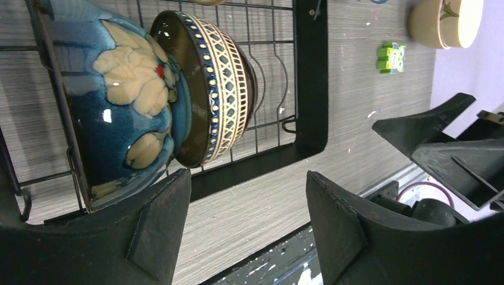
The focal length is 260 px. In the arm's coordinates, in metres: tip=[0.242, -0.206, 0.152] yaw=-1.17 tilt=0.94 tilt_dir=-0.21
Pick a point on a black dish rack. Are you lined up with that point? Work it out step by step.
Black dish rack: at (238, 168)
Spot straight below the gripper: (213, 163)
Error right in the picture ≈ 0.068 m
Error up in the picture ≈ -0.029 m
Picture right, in the arm's axes = (cos(yaw), sin(yaw)) = (cos(-1.17), sin(-1.17)) = (0.390, -0.921)
Picture up, in the arm's axes = (-sin(yaw), cos(yaw)) = (0.921, 0.390)
Move = error right × picture right + error up × picture up = 0.068 × (0.390, -0.921) + (-0.029) × (0.921, 0.390) = (0.000, -0.074) m
New position = tip + move = (0.242, -0.206) + (0.000, -0.074) = (0.242, -0.280) m
Length of the move = √(0.000² + (-0.074)²) = 0.074 m
Lined up (within 0.02 m)? 0.074 ≥ 0.02, so no
